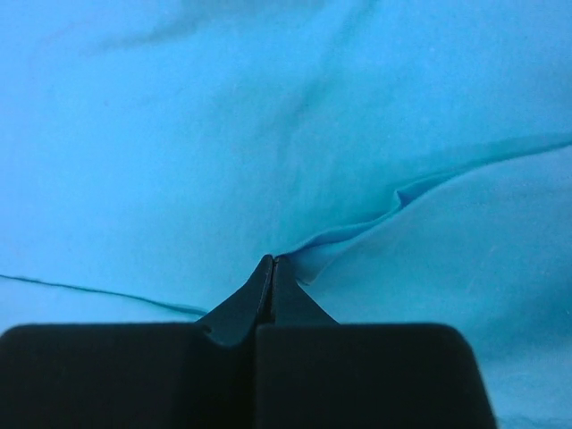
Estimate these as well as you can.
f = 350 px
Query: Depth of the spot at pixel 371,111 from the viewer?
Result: About 159 mm
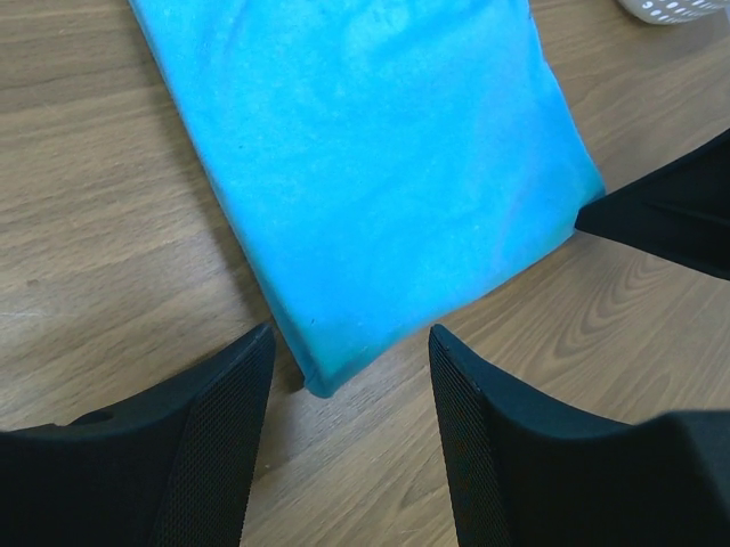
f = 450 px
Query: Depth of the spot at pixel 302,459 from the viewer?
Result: About 172 mm
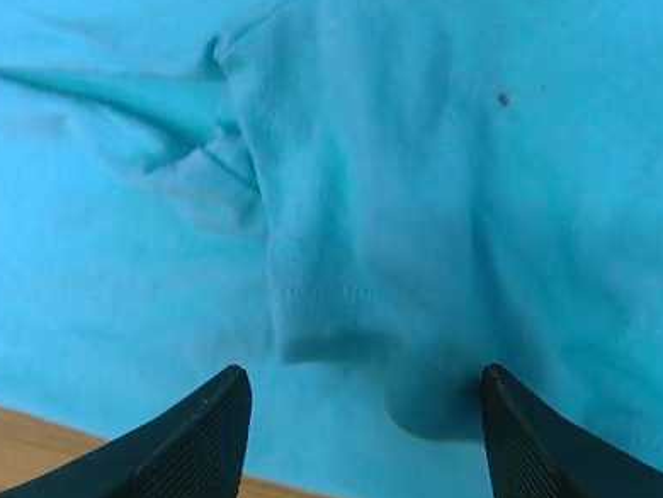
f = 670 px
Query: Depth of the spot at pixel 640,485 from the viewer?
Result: About 76 mm
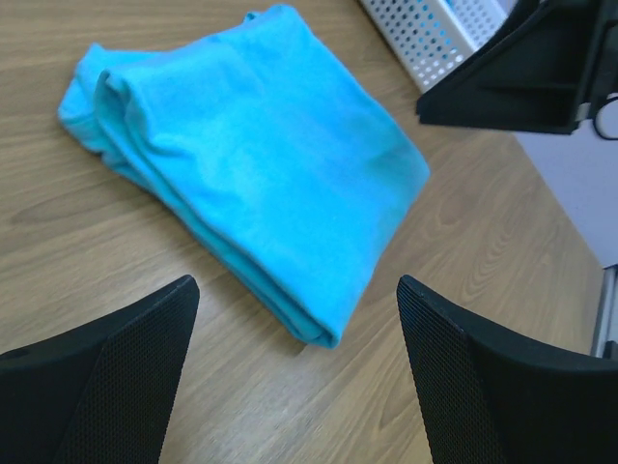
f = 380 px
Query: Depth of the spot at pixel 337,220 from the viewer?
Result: About 252 mm
